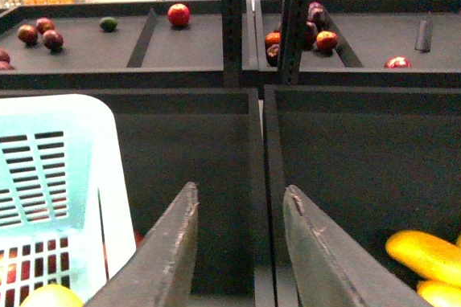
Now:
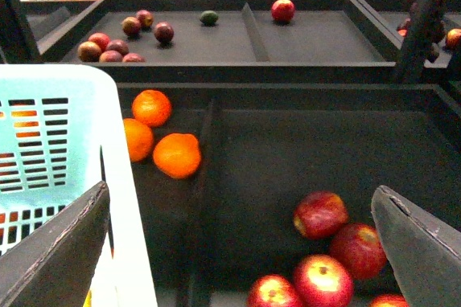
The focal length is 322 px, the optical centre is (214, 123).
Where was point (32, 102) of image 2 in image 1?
[24, 137]
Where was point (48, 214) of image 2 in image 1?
[49, 248]
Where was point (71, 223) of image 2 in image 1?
on the gripper
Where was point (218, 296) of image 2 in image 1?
out of view
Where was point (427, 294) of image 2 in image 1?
on the gripper
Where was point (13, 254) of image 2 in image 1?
on the gripper
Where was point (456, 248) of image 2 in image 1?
on the gripper
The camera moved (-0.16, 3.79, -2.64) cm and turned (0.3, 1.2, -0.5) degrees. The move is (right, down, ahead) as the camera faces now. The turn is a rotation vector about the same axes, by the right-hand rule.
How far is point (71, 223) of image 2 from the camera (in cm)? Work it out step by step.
Same point in image 1: it moves with the camera, so can't triangulate
Estimated depth: about 7.8 cm
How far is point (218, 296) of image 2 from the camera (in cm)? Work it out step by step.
Same point in image 1: out of view, so can't triangulate
Estimated depth: about 46.1 cm
